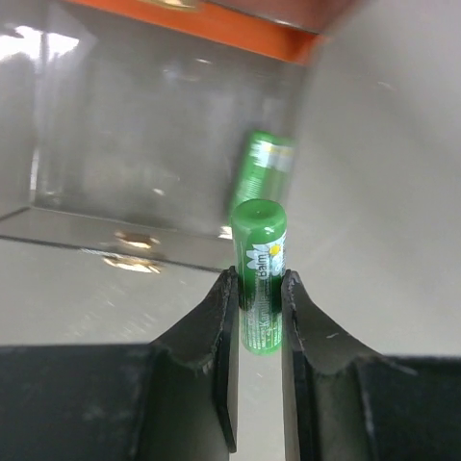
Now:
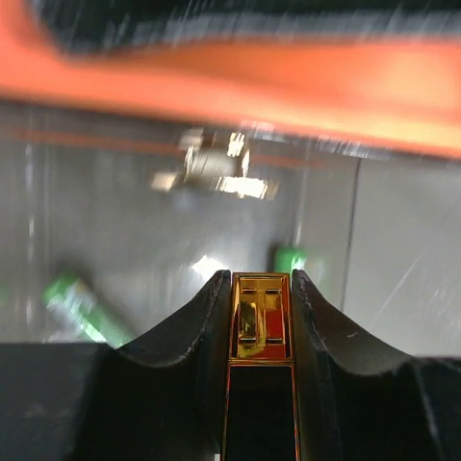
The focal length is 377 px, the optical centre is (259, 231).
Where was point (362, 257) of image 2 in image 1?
[337, 163]
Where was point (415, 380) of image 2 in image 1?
on the gripper
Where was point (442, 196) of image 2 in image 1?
[431, 120]
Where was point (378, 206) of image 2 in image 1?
[361, 116]
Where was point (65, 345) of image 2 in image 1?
on the gripper
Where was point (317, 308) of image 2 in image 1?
on the gripper
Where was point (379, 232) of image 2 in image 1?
[358, 142]
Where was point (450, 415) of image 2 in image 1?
on the gripper
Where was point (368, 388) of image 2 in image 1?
on the gripper
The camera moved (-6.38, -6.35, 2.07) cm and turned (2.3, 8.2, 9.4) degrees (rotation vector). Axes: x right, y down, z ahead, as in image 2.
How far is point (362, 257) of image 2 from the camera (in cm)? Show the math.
In image 1: (337, 163)
Lens distortion: small
Corrected for the turn = (337, 163) rotated by (-2.3, -8.2, -9.4) degrees = (271, 172)
Shift in x = 271 - 362 = -91 px
Pixels from centre = 271 - 259 = 12 px
Depth = (focal length * move right - pixels from centre * move ahead) / shift = (377 * (-6.38) - 12 * 2.07) / (-91) = (-2405.26 - 24.84) / (-91) = -2430.1 / (-91) = 26.7 cm
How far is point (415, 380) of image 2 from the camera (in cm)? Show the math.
In image 1: it moves with the camera, so can't triangulate
Depth by eye: about 3.2 cm
